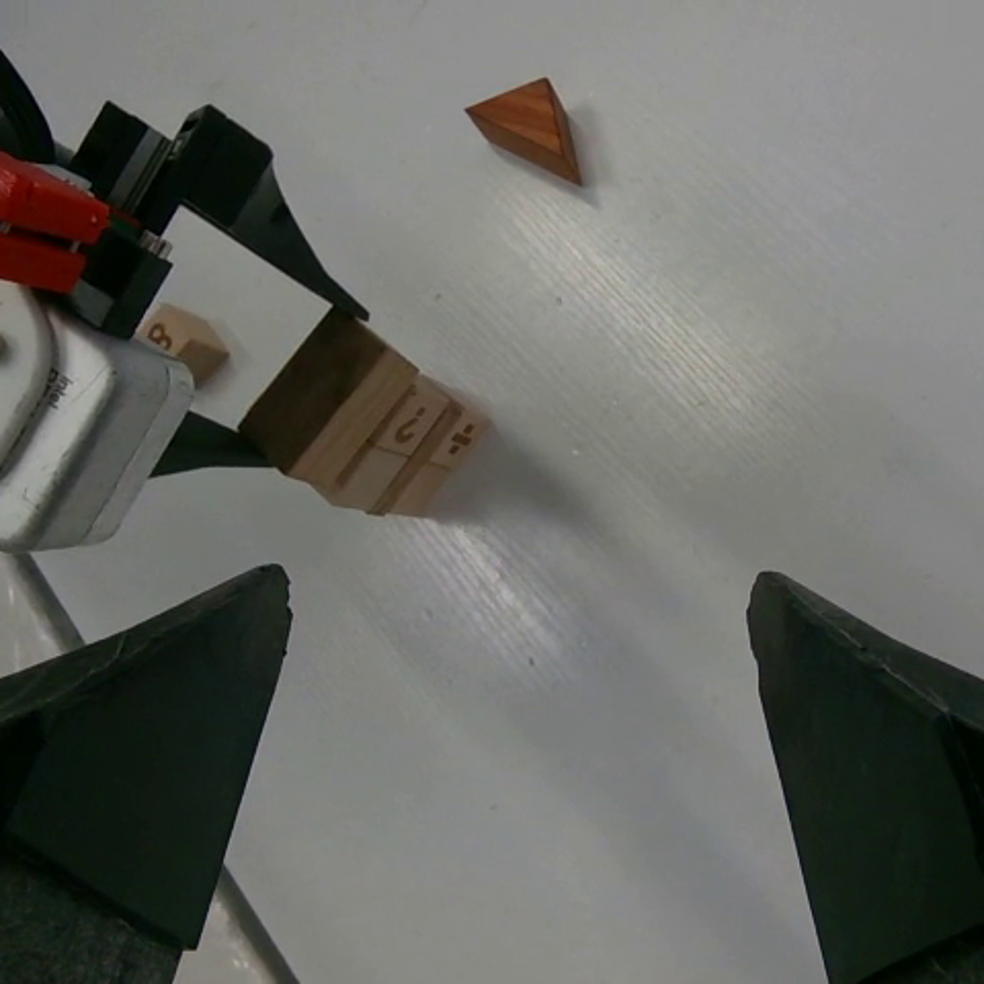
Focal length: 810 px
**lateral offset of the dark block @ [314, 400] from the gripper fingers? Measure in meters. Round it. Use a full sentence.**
The off-center distance of the dark block @ [314, 400] from the gripper centerline is 0.08 m left.

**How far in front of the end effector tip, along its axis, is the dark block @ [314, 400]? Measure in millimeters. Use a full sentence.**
To be level with the dark block @ [314, 400], the gripper must still advance 128 mm.

